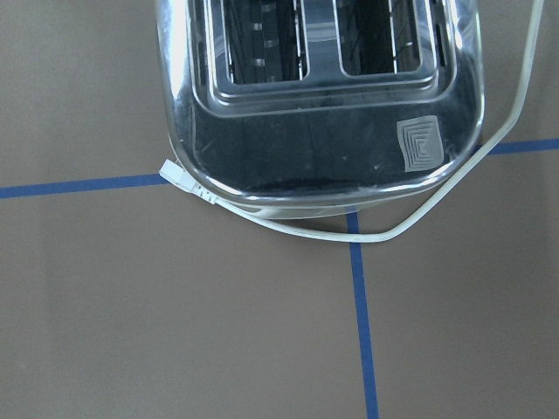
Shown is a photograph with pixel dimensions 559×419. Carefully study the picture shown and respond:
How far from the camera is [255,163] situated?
18.4 centimetres

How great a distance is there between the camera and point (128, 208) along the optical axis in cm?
36.6

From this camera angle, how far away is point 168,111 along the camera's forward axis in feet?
0.627

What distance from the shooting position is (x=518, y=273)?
36.1 centimetres

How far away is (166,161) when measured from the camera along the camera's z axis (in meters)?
0.348

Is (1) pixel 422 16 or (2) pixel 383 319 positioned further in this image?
(2) pixel 383 319

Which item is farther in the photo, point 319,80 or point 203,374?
point 203,374

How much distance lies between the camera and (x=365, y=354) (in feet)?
1.173

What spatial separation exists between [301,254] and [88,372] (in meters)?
0.215

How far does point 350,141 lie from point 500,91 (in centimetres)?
26.5

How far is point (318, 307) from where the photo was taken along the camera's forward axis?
36.0 centimetres

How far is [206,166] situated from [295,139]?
4.3 centimetres

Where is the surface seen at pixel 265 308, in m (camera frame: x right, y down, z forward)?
(-0.013, 0.087, 0.360)

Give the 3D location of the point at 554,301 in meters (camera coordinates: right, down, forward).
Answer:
(0.245, 0.081, 0.360)

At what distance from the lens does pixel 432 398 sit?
1.166 ft

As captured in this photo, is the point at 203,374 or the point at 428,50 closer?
the point at 428,50

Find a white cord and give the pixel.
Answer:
(432, 202)

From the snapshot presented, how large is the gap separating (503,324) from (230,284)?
0.245 m
